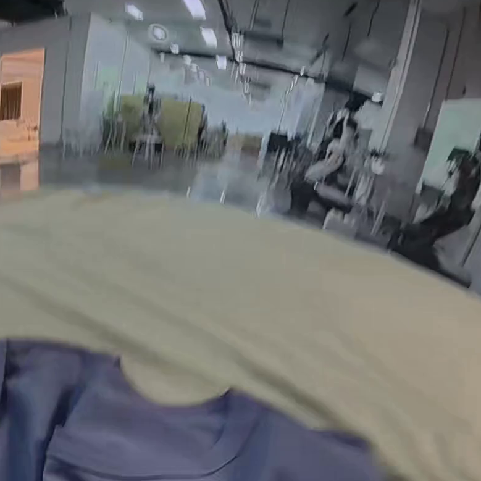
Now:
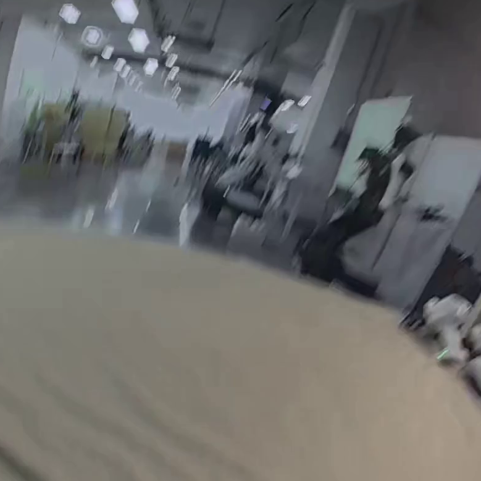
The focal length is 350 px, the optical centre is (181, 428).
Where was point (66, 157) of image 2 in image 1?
[148, 147]
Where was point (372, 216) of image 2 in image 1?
[464, 216]
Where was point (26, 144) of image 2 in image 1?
[105, 135]
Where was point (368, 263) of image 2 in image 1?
[457, 262]
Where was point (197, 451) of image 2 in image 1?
[428, 407]
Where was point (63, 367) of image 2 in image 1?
[293, 320]
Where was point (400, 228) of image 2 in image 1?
out of view
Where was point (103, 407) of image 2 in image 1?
[345, 359]
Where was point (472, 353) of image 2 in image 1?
out of view
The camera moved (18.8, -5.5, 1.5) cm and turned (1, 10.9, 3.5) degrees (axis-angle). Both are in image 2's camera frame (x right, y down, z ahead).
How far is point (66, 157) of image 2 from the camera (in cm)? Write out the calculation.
Same point in image 1: (148, 147)
Lens distortion: too large to triangulate
Depth by eye: about 419.6 cm
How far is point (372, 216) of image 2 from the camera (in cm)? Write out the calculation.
Same point in image 1: (464, 216)
Lens distortion: too large to triangulate
Depth by eye: about 206.3 cm
